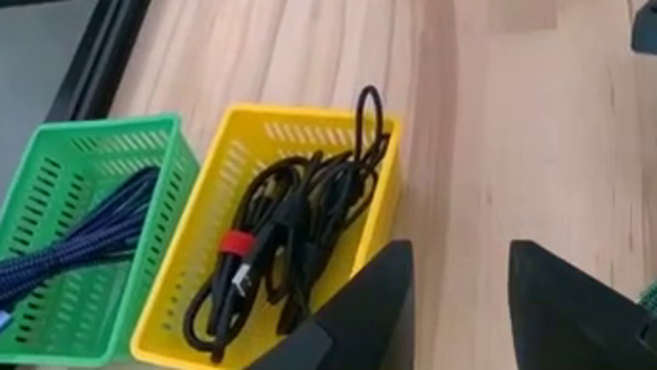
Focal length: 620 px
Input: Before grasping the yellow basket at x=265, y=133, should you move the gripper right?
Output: No.
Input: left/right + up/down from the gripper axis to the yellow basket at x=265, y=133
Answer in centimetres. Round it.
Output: Left: 10 cm, then down: 6 cm.
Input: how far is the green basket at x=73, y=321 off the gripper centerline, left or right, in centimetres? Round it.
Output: Left: 22 cm.
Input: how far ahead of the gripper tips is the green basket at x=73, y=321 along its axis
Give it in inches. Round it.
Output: Approximately 9 in.
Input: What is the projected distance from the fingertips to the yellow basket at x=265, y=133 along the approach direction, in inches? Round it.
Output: Approximately 11 in.
